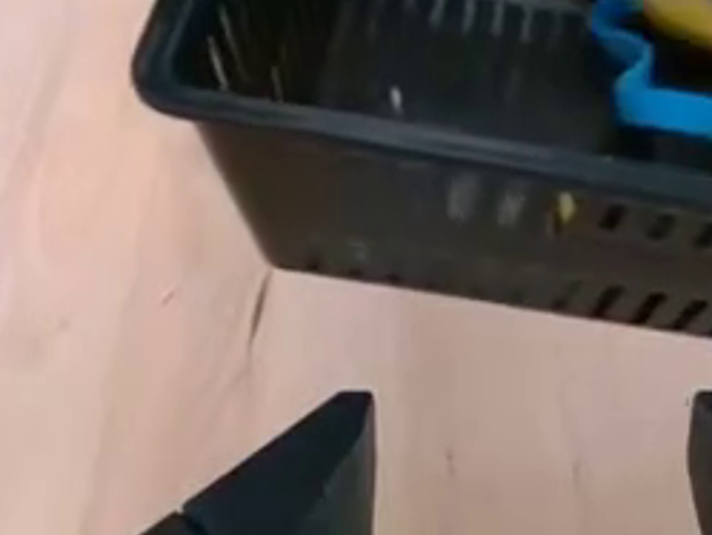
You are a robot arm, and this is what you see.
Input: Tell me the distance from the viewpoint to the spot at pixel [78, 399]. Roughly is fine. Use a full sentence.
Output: In camera coordinates, the spot at pixel [78, 399] has a depth of 0.30 metres.
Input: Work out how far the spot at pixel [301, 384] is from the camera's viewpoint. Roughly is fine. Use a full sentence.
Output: The camera is separated from the spot at pixel [301, 384] by 0.30 metres.
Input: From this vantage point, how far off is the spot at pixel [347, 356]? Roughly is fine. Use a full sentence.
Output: The spot at pixel [347, 356] is at a depth of 0.30 metres.
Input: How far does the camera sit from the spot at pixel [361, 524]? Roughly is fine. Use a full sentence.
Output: The camera depth at the spot at pixel [361, 524] is 0.09 metres.
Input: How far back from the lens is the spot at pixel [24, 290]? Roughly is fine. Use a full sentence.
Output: The spot at pixel [24, 290] appears at a camera distance of 0.33 metres.
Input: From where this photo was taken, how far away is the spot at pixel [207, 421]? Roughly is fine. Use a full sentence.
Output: The distance from the camera to the spot at pixel [207, 421] is 0.29 metres.
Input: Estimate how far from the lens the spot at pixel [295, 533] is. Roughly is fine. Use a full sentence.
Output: The spot at pixel [295, 533] sits 0.07 metres from the camera.
